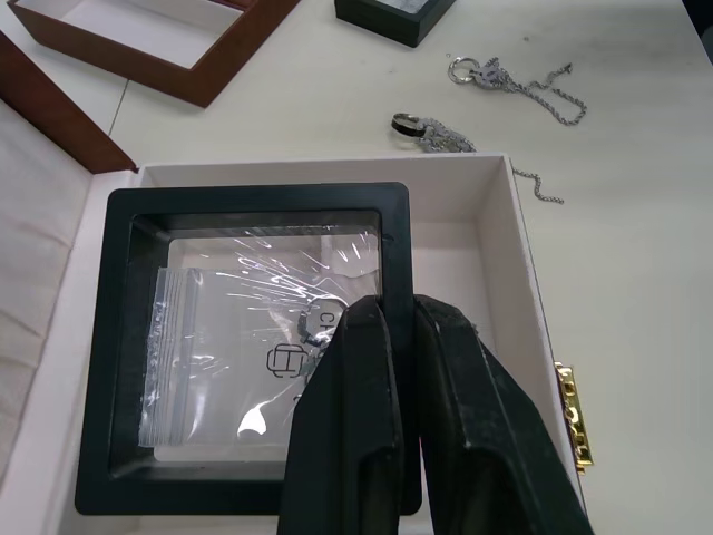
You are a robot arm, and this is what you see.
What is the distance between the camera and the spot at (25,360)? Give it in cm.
15.0 centimetres

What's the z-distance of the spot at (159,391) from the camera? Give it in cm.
9.9 centimetres

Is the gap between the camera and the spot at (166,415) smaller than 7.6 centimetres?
No

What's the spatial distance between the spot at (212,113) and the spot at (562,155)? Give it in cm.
22.4 centimetres

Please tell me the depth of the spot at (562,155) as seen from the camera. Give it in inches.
10.4 inches

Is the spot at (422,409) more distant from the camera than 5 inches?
No

